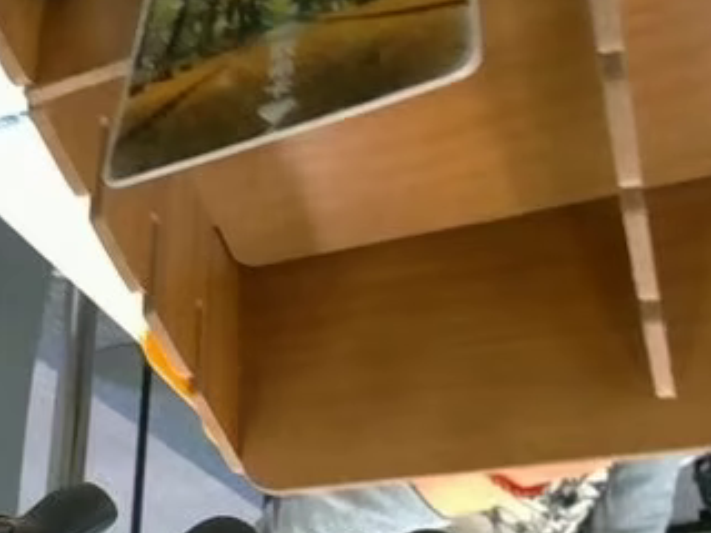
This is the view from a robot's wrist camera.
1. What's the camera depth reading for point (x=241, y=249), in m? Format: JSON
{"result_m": 0.255}
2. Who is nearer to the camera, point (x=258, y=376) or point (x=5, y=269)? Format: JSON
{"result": "point (x=258, y=376)"}
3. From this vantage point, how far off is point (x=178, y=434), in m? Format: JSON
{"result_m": 2.988}
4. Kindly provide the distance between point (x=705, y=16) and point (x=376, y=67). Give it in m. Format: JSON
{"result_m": 0.109}
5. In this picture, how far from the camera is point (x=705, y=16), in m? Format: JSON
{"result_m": 0.212}
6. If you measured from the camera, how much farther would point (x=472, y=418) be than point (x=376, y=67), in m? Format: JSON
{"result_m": 0.095}
